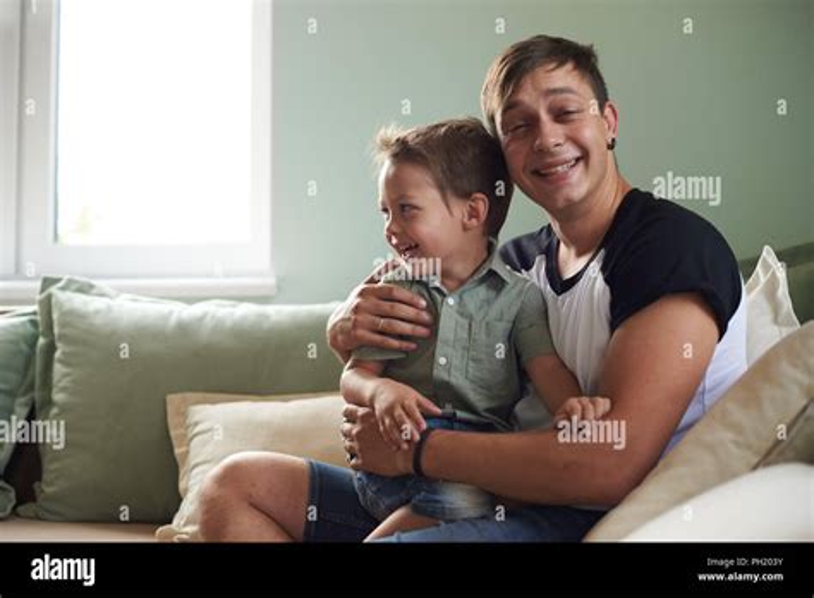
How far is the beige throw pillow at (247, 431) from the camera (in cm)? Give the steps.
Opposite edges: (176, 460), (345, 460)
Physical size ≈ 24.1 cm
Size in pixels = 345 - 176 = 169 px
Focal length ≈ 1090 px
Distance = focal length × physical size / size in pixels = 1090 × 24.1 / 169 = 155.4 cm
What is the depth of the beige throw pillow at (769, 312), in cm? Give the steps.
Opposite edges: (764, 245), (769, 350)
Physical size ≈ 12.7 cm
Size in pixels = √((769 - 764)² + (350 - 245)²) = 105 px
Distance = focal length × physical size / size in pixels = 1090 × 12.7 / 105 = 131.8 cm
